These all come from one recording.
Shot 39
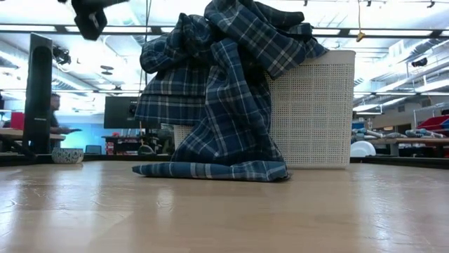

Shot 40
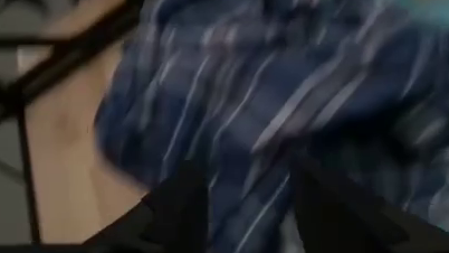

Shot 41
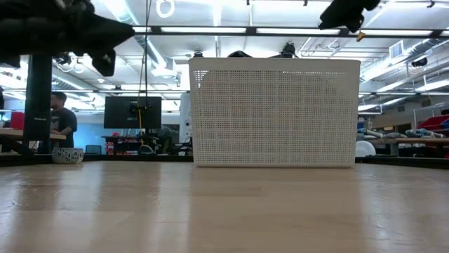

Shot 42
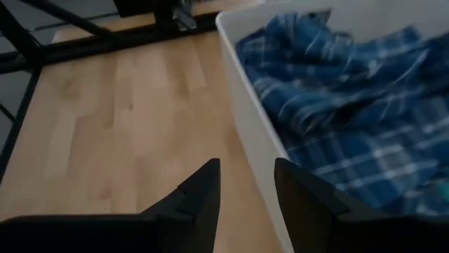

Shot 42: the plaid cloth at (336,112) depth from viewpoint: 195 mm
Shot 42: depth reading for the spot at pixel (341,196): 68 mm
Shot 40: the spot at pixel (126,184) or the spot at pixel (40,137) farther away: the spot at pixel (40,137)
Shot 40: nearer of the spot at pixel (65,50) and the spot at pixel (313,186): the spot at pixel (313,186)
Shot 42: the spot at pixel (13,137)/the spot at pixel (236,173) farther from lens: the spot at pixel (13,137)
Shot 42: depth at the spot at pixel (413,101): 221 mm
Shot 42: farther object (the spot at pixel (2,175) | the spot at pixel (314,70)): the spot at pixel (2,175)
